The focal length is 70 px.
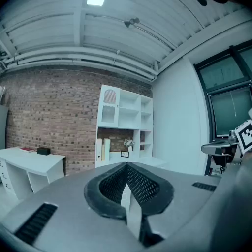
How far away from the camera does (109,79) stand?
1.423 m

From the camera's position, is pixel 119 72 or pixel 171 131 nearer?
pixel 171 131

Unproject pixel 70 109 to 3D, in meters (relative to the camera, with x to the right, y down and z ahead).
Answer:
(-0.966, -0.285, 1.100)

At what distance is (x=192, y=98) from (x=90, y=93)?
1.811 m

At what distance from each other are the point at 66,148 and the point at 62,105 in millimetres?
729

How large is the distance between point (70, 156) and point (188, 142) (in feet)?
6.527

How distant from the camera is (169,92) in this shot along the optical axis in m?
1.377

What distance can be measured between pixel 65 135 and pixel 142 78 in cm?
203.8

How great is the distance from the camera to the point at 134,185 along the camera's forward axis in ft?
0.273

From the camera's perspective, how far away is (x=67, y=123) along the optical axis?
3.519 feet

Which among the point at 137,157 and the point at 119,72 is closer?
the point at 137,157

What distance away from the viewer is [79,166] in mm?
1085

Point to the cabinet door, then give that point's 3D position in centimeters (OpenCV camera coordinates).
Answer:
(109,106), at (-23.7, -28.2, 107.3)

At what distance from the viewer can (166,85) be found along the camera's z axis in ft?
4.749

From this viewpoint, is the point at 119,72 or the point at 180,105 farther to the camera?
the point at 119,72

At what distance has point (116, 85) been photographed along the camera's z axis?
1.478 meters

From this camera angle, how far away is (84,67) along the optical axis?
4.012 feet

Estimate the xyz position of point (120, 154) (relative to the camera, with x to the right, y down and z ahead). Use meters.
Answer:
(-0.104, 0.520, 1.315)
